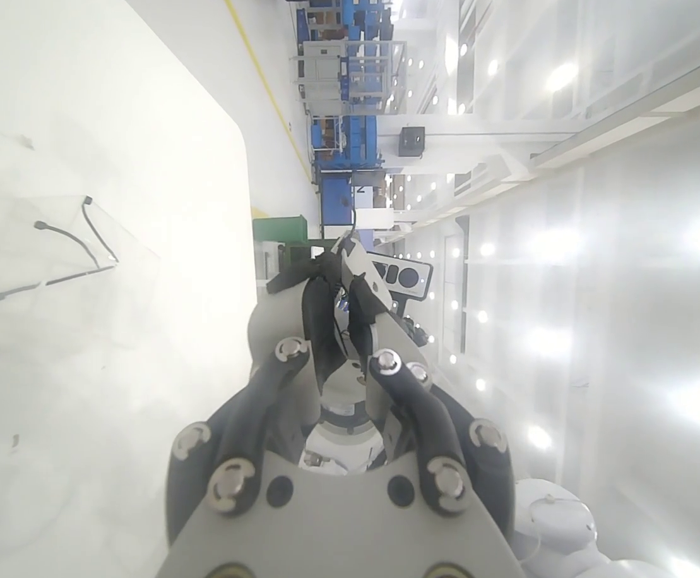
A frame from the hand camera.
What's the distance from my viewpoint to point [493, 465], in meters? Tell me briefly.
Point [493, 465] appears at a camera distance of 0.067 meters.
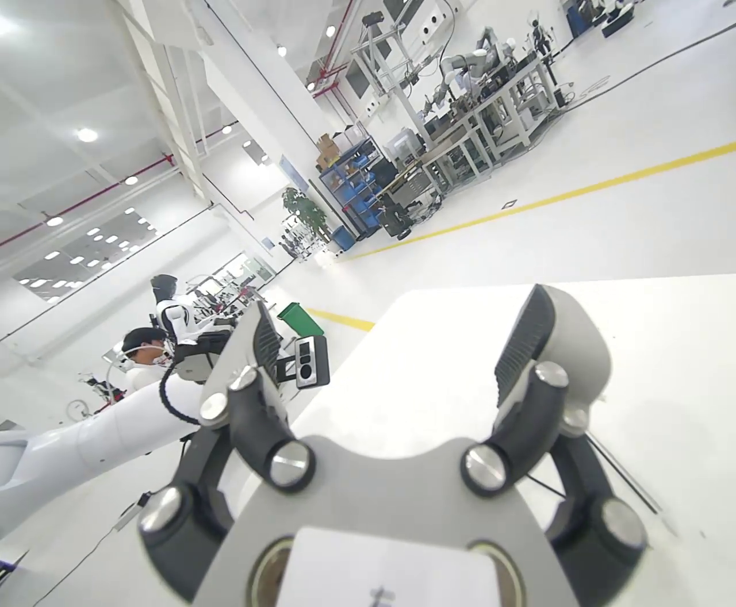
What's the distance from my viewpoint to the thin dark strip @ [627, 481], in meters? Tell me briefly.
The thin dark strip @ [627, 481] appears at a camera distance of 0.206 meters.
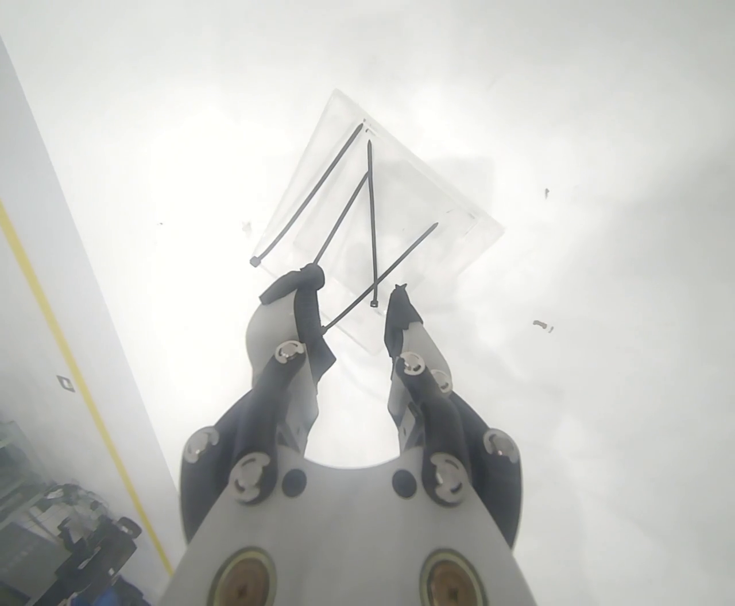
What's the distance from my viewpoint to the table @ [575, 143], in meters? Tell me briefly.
The table @ [575, 143] appears at a camera distance of 0.124 meters.
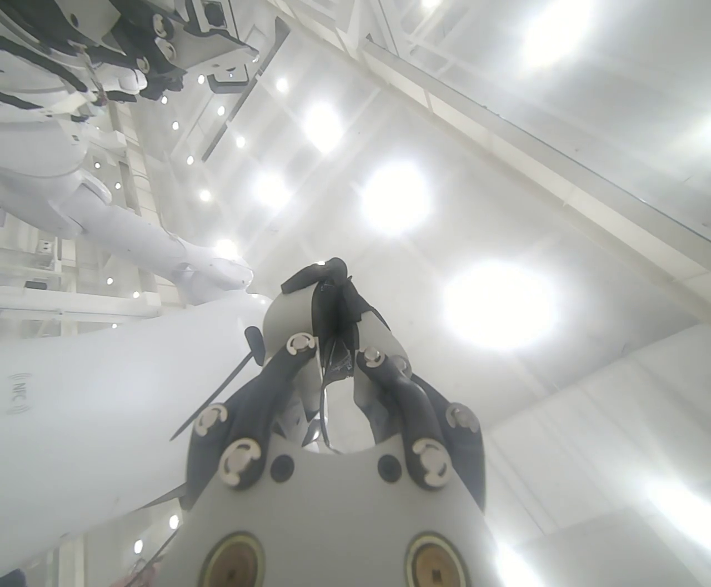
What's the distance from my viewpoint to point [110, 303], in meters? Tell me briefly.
Point [110, 303] appears at a camera distance of 5.389 meters.
